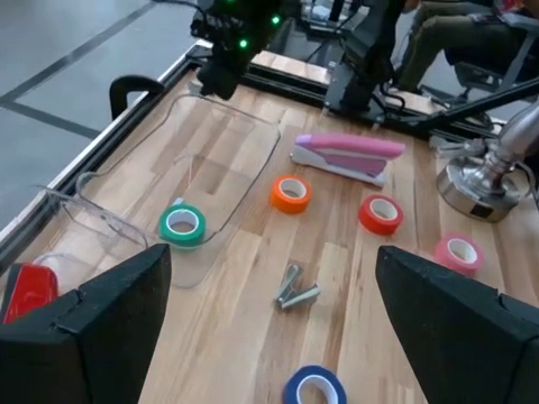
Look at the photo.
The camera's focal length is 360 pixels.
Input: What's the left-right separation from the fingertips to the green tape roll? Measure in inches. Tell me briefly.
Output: About 3.7 in to the left.
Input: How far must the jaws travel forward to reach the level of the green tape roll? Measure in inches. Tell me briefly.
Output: Around 14.3 in to go.
